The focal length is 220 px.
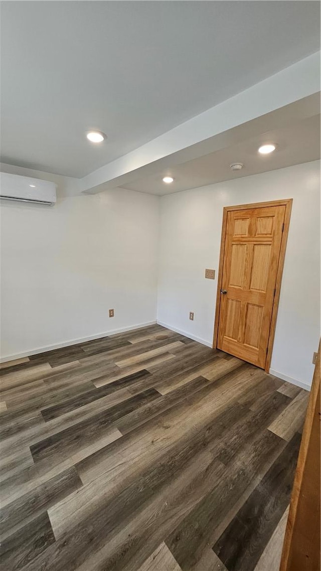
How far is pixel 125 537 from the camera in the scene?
1.18 m

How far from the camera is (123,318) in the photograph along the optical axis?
3986 millimetres

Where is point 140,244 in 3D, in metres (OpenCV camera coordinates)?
(-0.36, -0.72, 3.96)

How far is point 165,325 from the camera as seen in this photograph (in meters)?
4.29

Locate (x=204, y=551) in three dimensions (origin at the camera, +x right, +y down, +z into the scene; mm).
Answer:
(226, 1355, 1139)

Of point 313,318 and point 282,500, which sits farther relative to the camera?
point 313,318

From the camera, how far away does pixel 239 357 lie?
3102mm

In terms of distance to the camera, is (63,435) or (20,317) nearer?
(63,435)

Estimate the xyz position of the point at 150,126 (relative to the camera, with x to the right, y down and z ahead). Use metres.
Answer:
(-0.08, -1.21, 1.70)

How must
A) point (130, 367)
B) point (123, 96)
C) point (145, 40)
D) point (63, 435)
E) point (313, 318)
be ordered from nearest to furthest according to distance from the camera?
point (145, 40), point (123, 96), point (63, 435), point (313, 318), point (130, 367)

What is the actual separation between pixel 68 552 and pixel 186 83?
2.54m

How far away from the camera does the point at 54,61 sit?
3.77 feet

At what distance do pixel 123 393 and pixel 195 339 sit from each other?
1697 millimetres

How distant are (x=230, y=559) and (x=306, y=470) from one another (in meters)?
0.94

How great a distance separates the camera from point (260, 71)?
3.80 feet

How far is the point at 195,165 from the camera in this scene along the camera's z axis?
2404mm

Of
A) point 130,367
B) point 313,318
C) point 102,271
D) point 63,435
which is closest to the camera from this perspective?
point 63,435

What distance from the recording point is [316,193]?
229 cm

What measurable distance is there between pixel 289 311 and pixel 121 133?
2.47 metres

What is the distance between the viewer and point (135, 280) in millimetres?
4023

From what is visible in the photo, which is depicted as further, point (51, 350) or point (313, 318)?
point (51, 350)

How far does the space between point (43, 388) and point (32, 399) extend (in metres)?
0.17

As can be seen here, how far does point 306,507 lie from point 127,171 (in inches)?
98.0
